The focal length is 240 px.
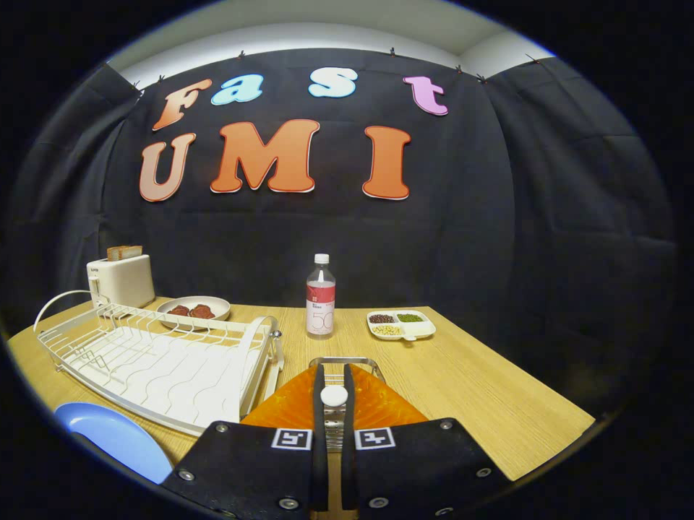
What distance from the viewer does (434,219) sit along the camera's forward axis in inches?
29.07

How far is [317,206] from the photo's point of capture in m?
0.71

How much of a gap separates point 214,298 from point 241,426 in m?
0.61

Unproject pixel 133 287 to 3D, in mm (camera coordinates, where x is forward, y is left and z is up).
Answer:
(441, 577, -76)

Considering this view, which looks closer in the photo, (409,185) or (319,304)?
(319,304)

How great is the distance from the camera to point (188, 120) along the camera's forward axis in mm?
619

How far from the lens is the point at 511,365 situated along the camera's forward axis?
0.951 feet

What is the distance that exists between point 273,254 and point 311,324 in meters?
0.35

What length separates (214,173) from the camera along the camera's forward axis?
2.180 feet

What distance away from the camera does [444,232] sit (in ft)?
2.46

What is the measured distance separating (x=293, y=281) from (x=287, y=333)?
0.27 metres

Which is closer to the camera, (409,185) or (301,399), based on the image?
(301,399)

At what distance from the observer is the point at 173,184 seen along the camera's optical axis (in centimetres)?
65.3

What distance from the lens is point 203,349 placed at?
0.32 m

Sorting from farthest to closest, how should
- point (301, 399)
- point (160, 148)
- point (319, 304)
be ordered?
point (160, 148), point (319, 304), point (301, 399)

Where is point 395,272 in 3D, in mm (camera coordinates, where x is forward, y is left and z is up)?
(750, -158, -46)

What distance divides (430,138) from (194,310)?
0.96 metres
